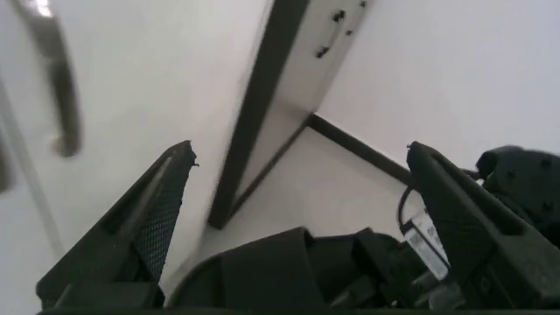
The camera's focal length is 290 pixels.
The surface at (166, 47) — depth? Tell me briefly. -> The surface at (166, 47) appears at a camera distance of 294 mm.
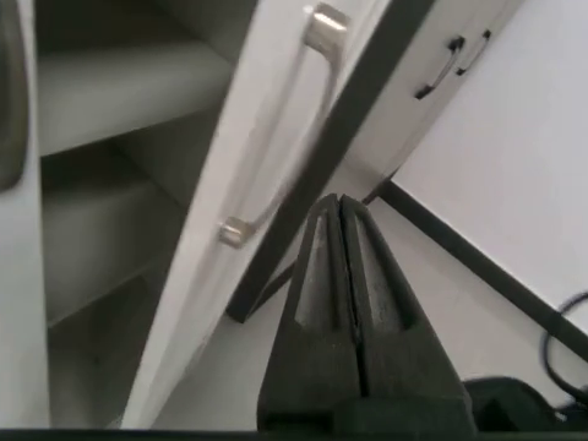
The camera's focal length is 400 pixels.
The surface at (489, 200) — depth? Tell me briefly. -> The surface at (489, 200) appears at a camera distance of 1038 mm.
